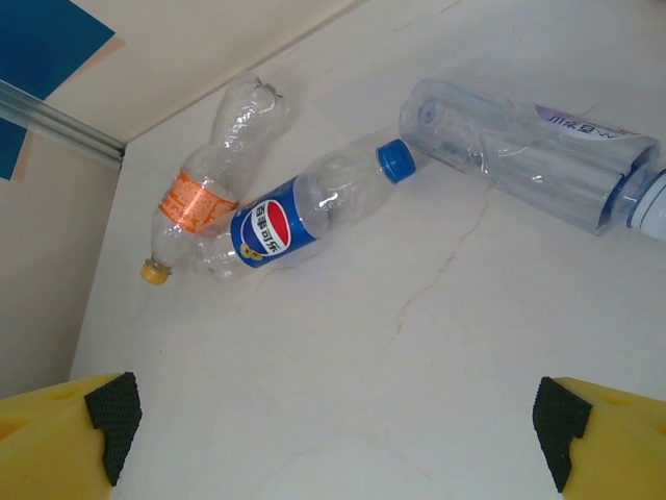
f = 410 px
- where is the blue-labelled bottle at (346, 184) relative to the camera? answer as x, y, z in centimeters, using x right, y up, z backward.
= (1.2, 5.4, -33.8)
